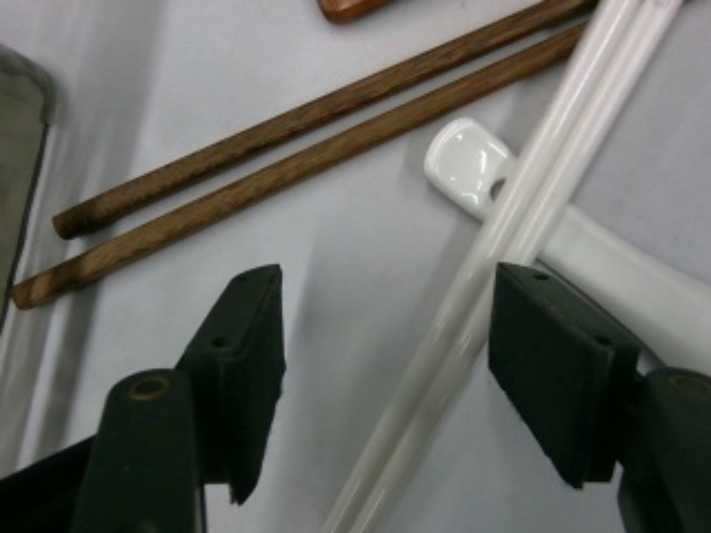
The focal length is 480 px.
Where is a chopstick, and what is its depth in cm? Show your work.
Location: (256, 187)
Edges: (14, 301), (579, 35)
Size in the image = √((579 - 14)² + (301 - 35)²) = 624 px
Actual size ≈ 15.4 cm
Distance from the camera = focal length · actual size / size in the image = 480 · 15.4 / 624 = 11.8 cm
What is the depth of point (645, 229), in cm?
11.4
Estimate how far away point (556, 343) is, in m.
0.07
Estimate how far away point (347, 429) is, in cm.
12.2
